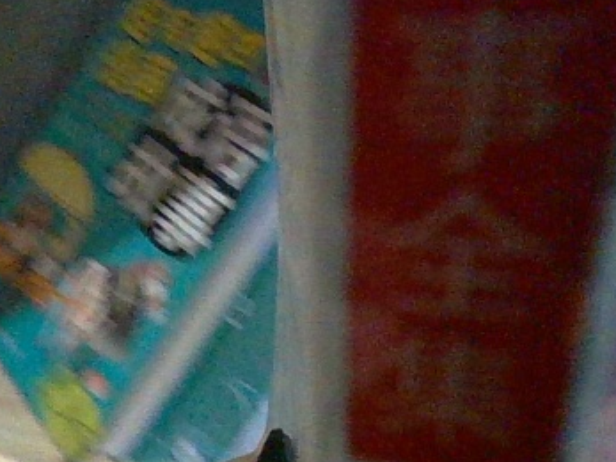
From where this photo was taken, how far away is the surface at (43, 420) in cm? 34.6 centimeters.
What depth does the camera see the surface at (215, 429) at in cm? Roughly 33.8 centimeters from the viewpoint.
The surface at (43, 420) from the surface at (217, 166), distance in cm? About 15.7 centimeters.
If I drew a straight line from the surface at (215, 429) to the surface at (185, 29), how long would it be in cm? Close to 20.4 centimeters.
